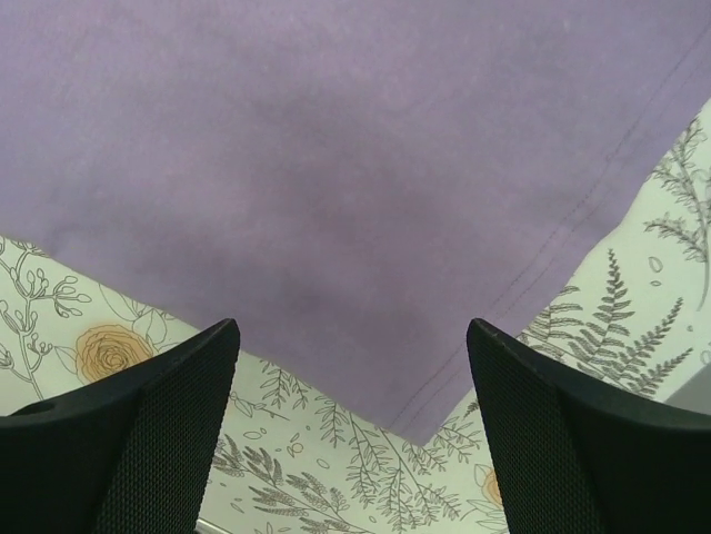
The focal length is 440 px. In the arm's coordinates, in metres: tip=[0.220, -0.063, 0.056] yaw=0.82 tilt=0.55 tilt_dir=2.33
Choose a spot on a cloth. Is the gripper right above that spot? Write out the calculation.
Cloth: at (351, 178)
Where the gripper would land: (349, 283)
Gap right in the picture ≈ 0.002 m
Gap up in the picture ≈ 0.045 m
Picture right, in the arm's axes = (cos(yaw), sin(yaw)) = (cos(0.82), sin(0.82)) = (0.682, 0.731)
Picture up, in the arm's axes = (-sin(yaw), cos(yaw)) = (-0.731, 0.682)
Move = gap right × picture right + gap up × picture up = 0.002 × (0.682, 0.731) + 0.045 × (-0.731, 0.682) = (-0.032, 0.032) m
Target = tip + move = (0.220, -0.063) + (-0.032, 0.032) = (0.188, -0.031) m
Length of the move = √((-0.032)² + 0.032²) = 0.045 m
Lined up (within 0.02 m)? 0.045 ≥ 0.02, so no
